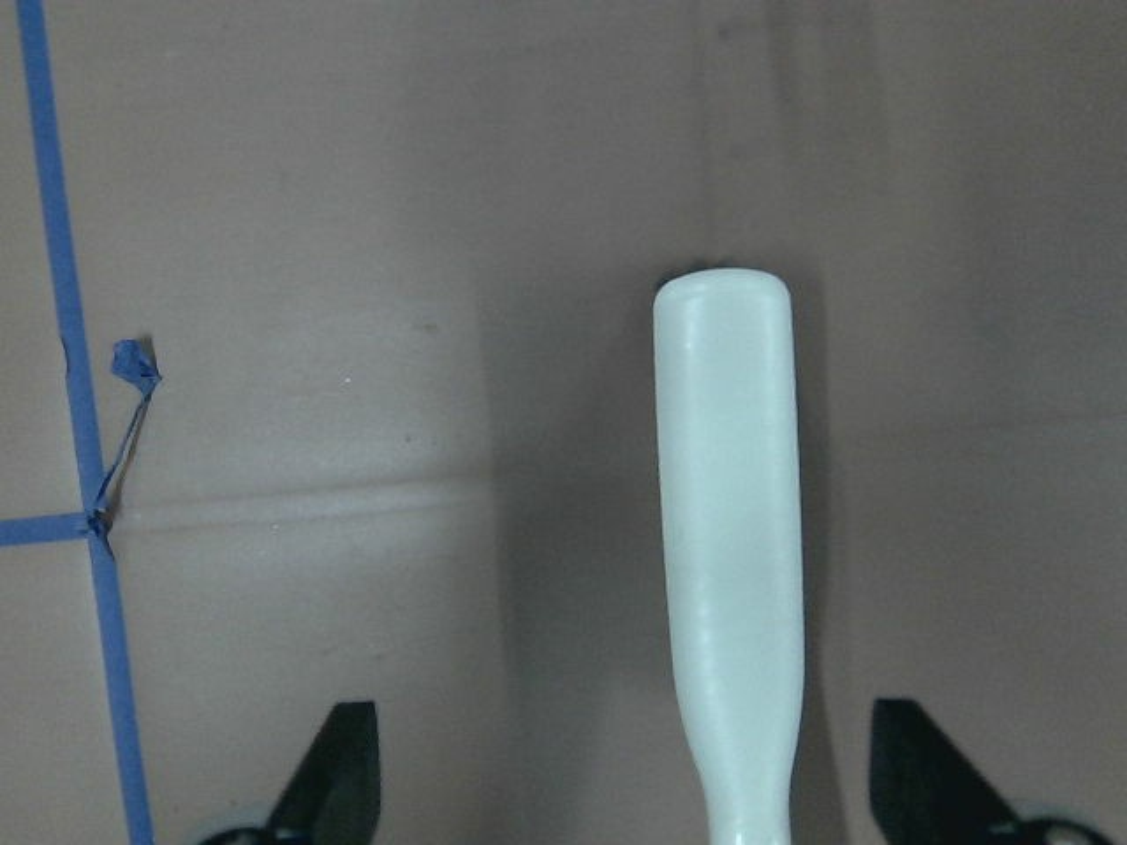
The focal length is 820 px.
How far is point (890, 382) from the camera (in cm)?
28.2
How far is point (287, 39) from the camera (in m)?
0.289
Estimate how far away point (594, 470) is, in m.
0.293
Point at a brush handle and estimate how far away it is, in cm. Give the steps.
Position in the image: (722, 321)
Edge pixels: (666, 560), (800, 555)
Apparent size = √((800 - 666)² + (560 - 555)²) = 134 px
True size ≈ 3.8 cm
Distance from the camera = focal length · true size / apparent size = 820 · 3.8 / 134 = 23.3 cm
